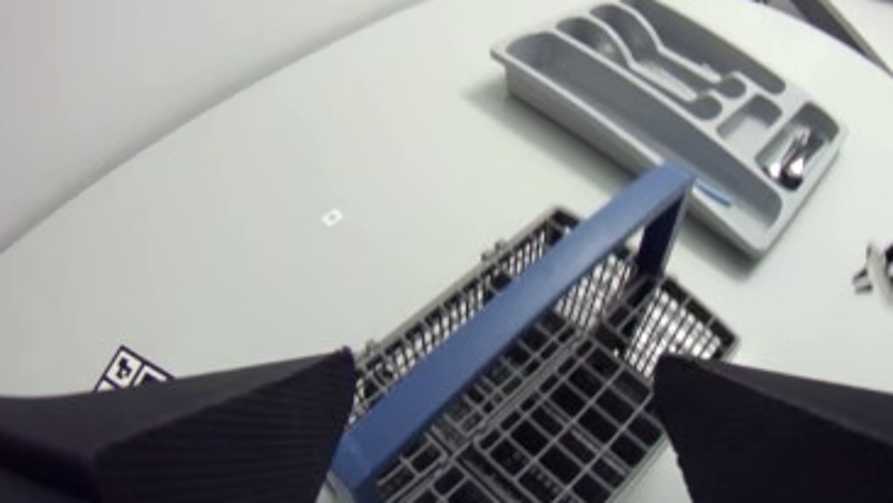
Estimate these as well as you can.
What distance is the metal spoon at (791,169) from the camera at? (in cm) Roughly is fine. approx. 55 centimetres
